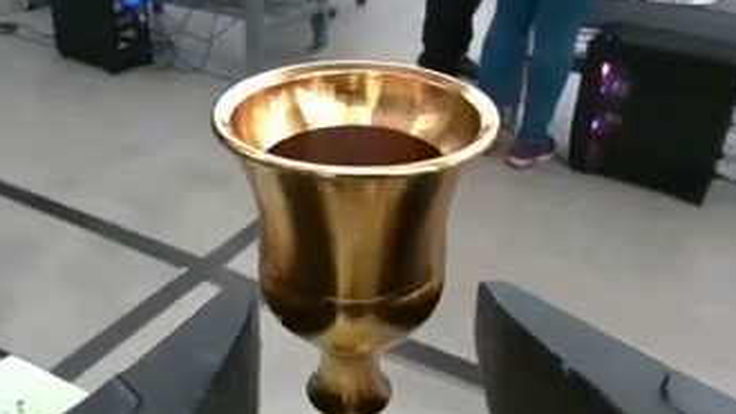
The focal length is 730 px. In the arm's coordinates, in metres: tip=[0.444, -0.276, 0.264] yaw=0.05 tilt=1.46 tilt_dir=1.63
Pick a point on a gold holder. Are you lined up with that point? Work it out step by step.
Gold holder: pixel (354, 224)
Where the gripper would land, going straight down: (384, 320)
Gap right in the picture ≈ -0.005 m
Gap up in the picture ≈ -0.019 m, after correcting for the viewing angle (in raw pixels, the point is above the landing spot)
Picture right, in the arm's axes = (cos(yaw), sin(yaw)) = (cos(0.05), sin(0.05)) = (0.999, 0.050)
Picture up, in the arm's axes = (-sin(yaw), cos(yaw)) = (-0.050, 0.999)
Move = gap right × picture right + gap up × picture up = -0.005 × (0.999, 0.050) + (-0.019) × (-0.050, 0.999) = (-0.004, -0.019) m
New position = tip + move = (0.444, -0.276) + (-0.004, -0.019) = (0.440, -0.295) m
Length of the move = √((-0.004)² + (-0.019)²) = 0.019 m
Lined up (within 0.02 m)? 0.019 < 0.02, so yes
